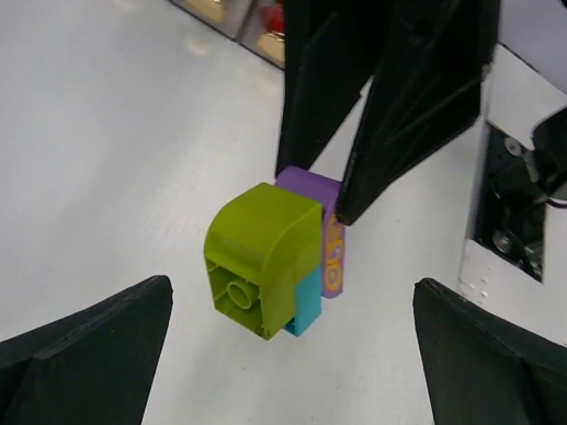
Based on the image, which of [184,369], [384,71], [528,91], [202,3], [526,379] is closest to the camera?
[526,379]

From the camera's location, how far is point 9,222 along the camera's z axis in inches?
12.70

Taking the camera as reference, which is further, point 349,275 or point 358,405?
point 349,275

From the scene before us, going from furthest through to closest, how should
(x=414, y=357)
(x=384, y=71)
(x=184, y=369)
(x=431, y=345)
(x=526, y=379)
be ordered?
(x=414, y=357)
(x=184, y=369)
(x=384, y=71)
(x=431, y=345)
(x=526, y=379)

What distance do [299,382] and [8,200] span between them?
269 millimetres

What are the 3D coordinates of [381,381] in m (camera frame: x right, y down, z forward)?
(0.091, 0.157, 0.385)

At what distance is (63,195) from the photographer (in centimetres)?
34.5

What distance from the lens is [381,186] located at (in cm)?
18.7

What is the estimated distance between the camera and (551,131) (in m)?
0.45

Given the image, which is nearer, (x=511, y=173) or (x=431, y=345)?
(x=431, y=345)

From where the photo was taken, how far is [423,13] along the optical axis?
0.467 feet

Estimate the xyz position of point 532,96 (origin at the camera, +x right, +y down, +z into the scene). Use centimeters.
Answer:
(39.9, -18.6, 67.4)

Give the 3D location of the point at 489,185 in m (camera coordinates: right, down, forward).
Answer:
(0.265, -0.035, 0.539)

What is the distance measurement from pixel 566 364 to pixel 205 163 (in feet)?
1.19

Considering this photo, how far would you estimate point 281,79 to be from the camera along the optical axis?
1.583ft

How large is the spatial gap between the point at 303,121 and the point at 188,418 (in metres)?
0.24

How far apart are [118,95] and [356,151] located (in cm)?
30.1

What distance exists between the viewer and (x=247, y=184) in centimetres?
41.3

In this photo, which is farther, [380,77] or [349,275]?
[349,275]

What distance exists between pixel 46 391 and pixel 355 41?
17.9 cm

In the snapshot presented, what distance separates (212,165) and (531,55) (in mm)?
598

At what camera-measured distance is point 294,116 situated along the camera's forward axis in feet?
0.62

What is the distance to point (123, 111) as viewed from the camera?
0.39 metres
